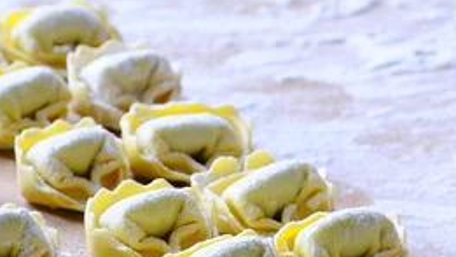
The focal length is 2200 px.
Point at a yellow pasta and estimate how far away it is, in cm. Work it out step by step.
Position in the image: (261, 193)
Edge pixels: (196, 193), (331, 193)
Size in pixels = 331 - 196 = 135 px
True size ≈ 4.0 cm
Distance from the camera = focal length × true size / size in pixels = 2200 × 4.0 / 135 = 65.2 cm
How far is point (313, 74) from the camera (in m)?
0.80
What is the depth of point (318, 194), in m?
0.66
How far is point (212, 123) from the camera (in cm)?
69.0
